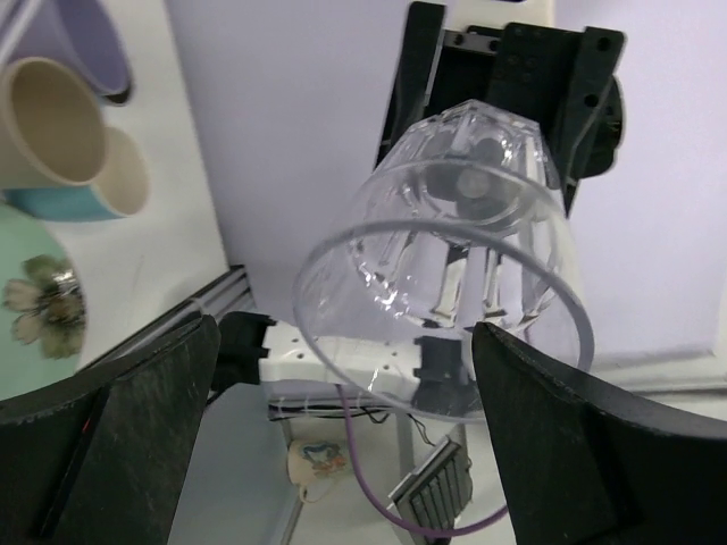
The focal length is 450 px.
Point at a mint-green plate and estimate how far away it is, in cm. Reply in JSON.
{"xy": [41, 309], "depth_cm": 41.1}
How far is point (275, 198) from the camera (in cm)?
79.3
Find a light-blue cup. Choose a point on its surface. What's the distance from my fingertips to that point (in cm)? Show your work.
Where the fingertips would meet: at (344, 328), depth ≈ 14.9 cm
Light-blue cup: at (117, 193), depth ≈ 43.0 cm
Forward = object depth − fingertip depth = 43.0 − 14.9 = 28.1 cm
Right of the fingertips ≈ -23.2 cm
Down from the fingertips ≈ -9.8 cm
Total distance = √(forward² + right² + down²) = √(28.1² + (-23.2)² + (-9.8)²) = 37.7 cm
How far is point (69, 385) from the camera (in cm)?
8.9
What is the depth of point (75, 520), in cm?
7.7
